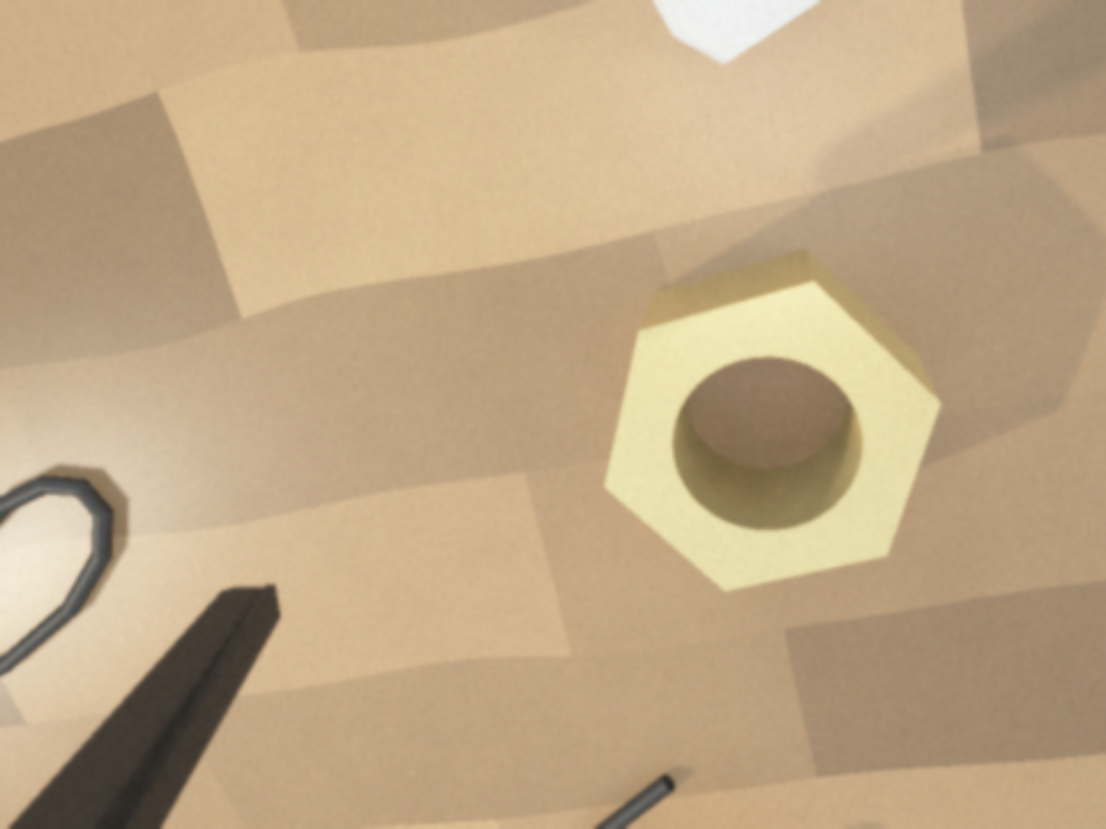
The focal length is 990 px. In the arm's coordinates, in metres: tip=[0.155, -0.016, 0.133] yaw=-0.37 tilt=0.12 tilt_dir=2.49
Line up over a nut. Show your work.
Nut: pixel (796, 498)
Where the gripper would land: (738, 437)
Error right in the picture ≈ 0.008 m
Error up in the picture ≈ -0.004 m
Picture right, in the arm's axes = (cos(yaw), sin(yaw)) = (cos(-0.37), sin(-0.37)) = (0.932, -0.362)
Picture up, in the arm's axes = (-sin(yaw), cos(yaw)) = (0.362, 0.932)
Move = error right × picture right + error up × picture up = 0.008 × (0.932, -0.362) + (-0.004) × (0.362, 0.932) = (0.006, -0.007) m
Target = tip + move = (0.155, -0.016) + (0.006, -0.007) = (0.161, -0.023) m
Length of the move = √(0.006² + (-0.007)²) = 0.009 m
Already lined up (within 0.02 m)? 0.009 < 0.02, so yes
